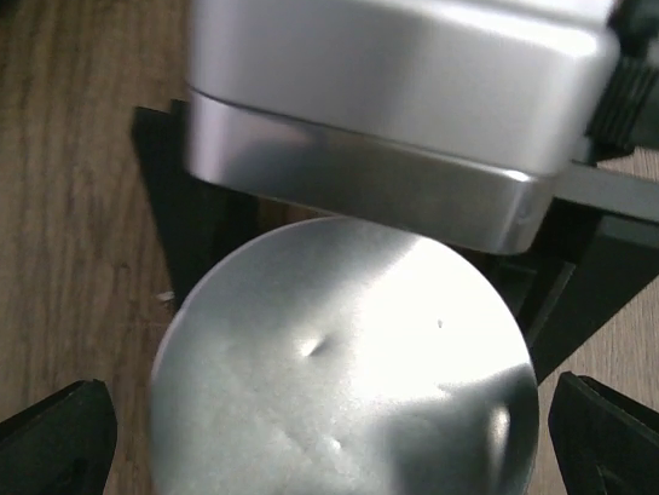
Between the point at (614, 328) and the lid located at (344, 383), the lens is nearest to the lid located at (344, 383).
A straight line from the point at (614, 328) to the lid located at (344, 383) would be 0.119 m long.
Going straight from the point at (273, 216) to the point at (88, 280) covers 0.071 m.
In this image, the depth of the point at (53, 45) is roughly 0.181 m.
